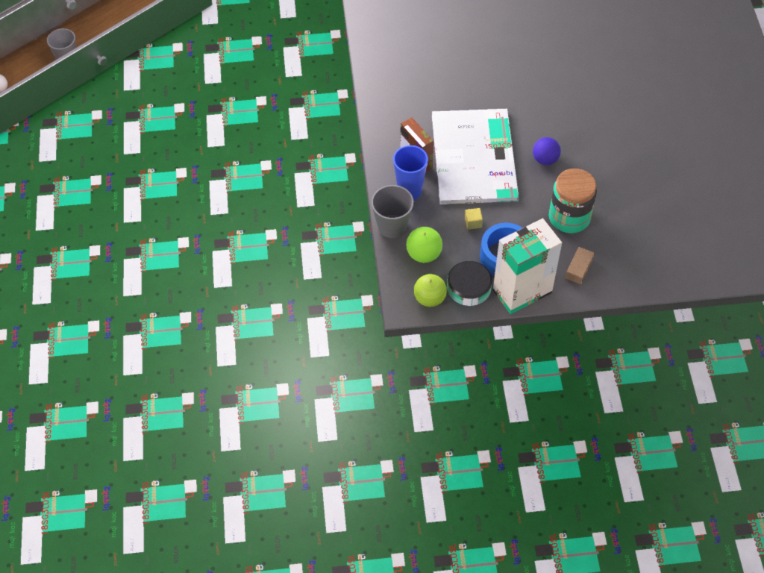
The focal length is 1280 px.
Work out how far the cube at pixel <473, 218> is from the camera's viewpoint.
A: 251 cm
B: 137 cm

A: 251 cm

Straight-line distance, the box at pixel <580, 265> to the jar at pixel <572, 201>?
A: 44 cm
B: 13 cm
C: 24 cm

B: 13 cm

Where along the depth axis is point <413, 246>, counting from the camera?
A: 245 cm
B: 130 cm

A: 245 cm

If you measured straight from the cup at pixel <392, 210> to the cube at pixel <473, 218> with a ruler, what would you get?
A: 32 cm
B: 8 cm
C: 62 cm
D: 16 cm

D: 16 cm

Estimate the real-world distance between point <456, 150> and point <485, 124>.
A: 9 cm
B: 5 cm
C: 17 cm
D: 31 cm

A: 9 cm

